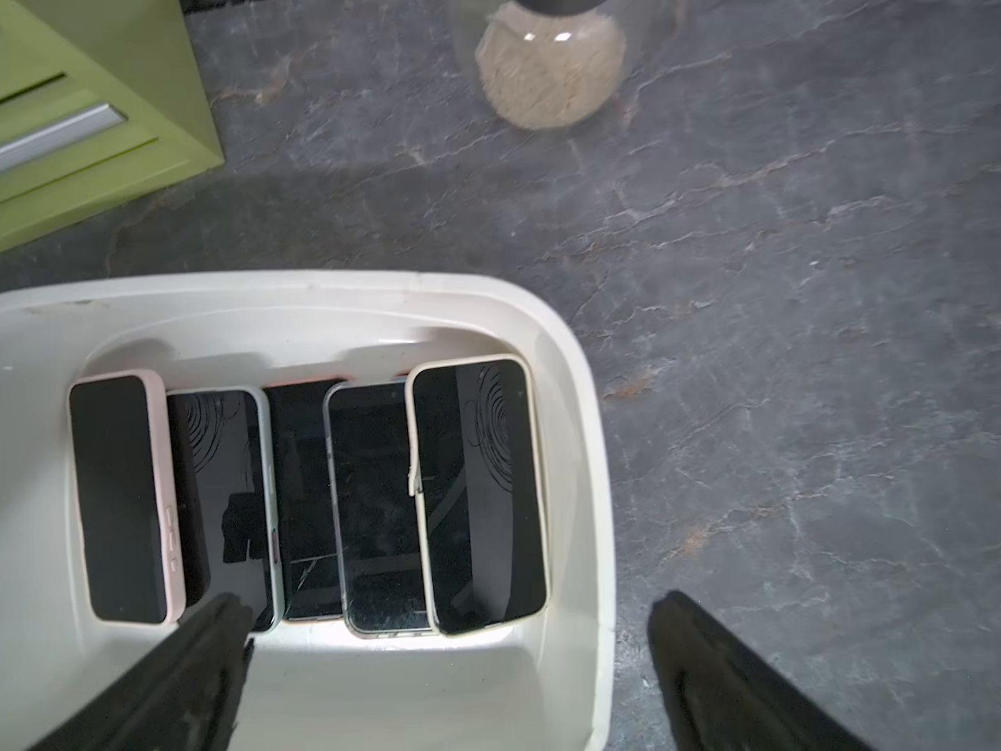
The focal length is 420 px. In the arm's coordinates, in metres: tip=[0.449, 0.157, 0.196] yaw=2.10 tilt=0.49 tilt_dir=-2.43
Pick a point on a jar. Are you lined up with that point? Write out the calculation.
Jar: at (551, 70)
Where the gripper would land: (477, 471)
Gap right in the image ~ 0.036 m
Gap up in the image ~ 0.191 m
Image right, in the arm's axes = (cos(yaw), sin(yaw)) = (cos(2.10), sin(2.10)) = (-0.505, 0.863)
Image up, in the arm's axes = (-sin(yaw), cos(yaw)) = (-0.863, -0.505)
Move = gap right * image right + gap up * image up = 0.036 * (-0.505, 0.863) + 0.191 * (-0.863, -0.505) = (-0.183, -0.065) m
Goal = tip + move = (0.449, 0.157) + (-0.183, -0.065) = (0.266, 0.092) m
Distance to move = sqrt((-0.183)**2 + (-0.065)**2) = 0.194 m
Lined up (within 0.02 m)? 0.194 >= 0.02, so no
